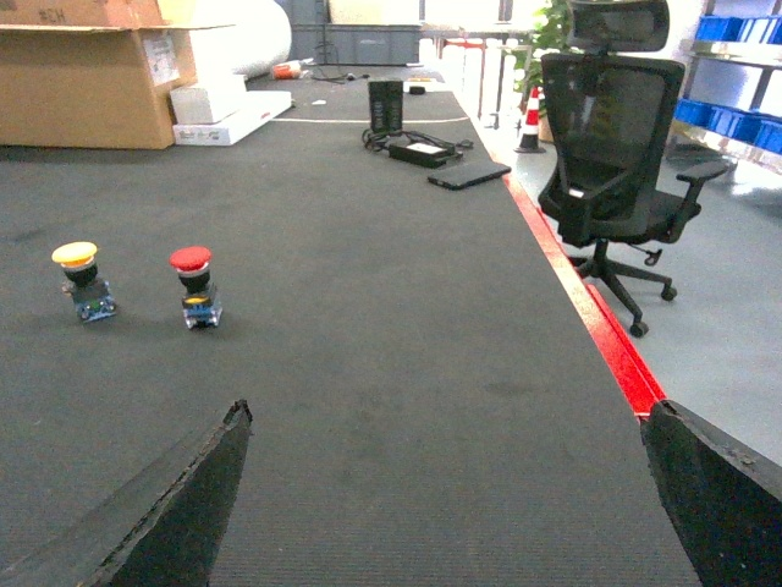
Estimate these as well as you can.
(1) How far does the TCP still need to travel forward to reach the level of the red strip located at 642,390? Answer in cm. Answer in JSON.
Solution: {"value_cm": 27.1}
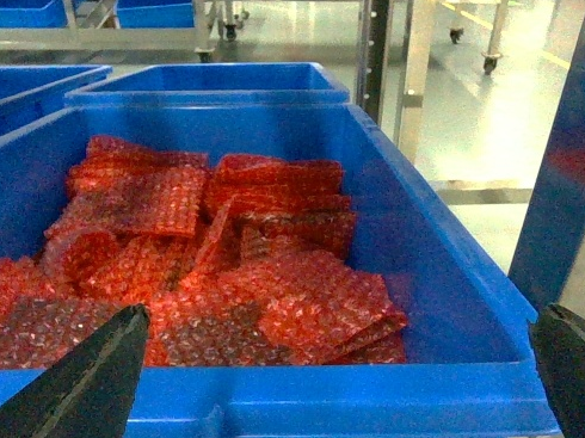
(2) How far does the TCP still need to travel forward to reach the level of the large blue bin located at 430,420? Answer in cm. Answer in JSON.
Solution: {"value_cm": 1.6}
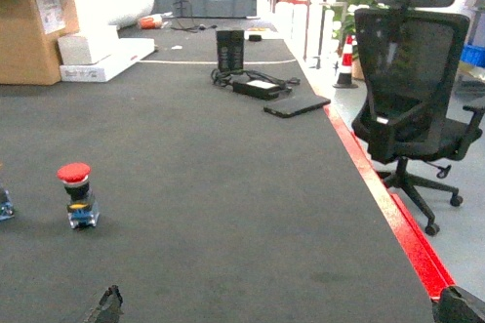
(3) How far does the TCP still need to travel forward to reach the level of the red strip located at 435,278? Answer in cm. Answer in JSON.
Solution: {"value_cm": 27.0}
